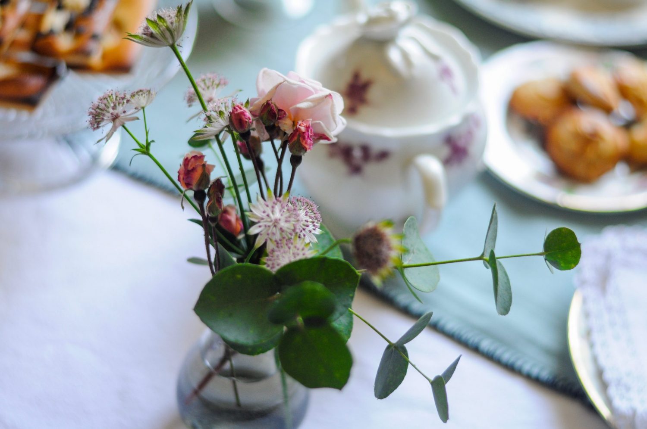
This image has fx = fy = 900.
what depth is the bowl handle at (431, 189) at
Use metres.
0.531 m
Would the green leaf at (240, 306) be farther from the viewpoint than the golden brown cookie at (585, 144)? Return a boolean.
false
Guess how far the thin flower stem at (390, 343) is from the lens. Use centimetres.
37.0 cm
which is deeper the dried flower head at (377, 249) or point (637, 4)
point (637, 4)
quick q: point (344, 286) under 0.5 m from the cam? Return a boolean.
true
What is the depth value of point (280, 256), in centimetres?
35.8 cm
